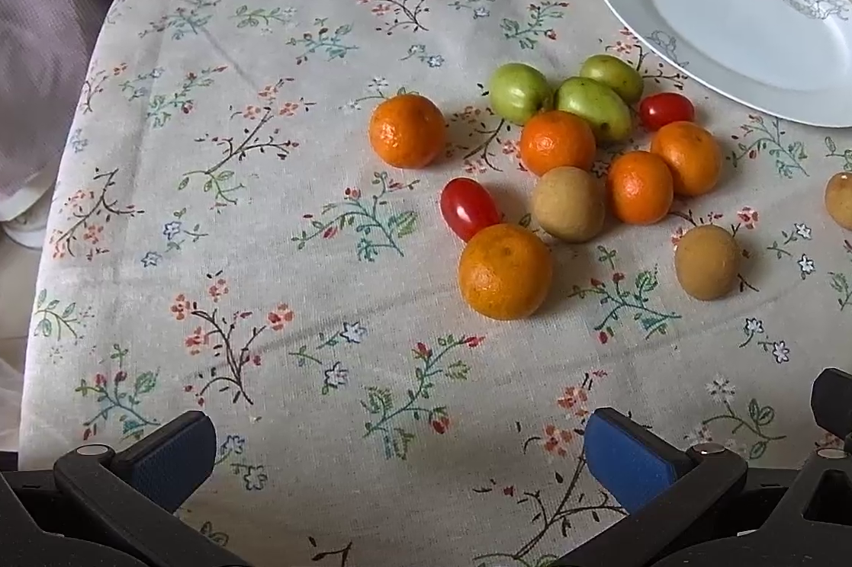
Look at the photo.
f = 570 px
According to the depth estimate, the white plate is 276mm from the camera.
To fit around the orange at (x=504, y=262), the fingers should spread 32mm.
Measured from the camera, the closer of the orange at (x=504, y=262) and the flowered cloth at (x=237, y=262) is the orange.
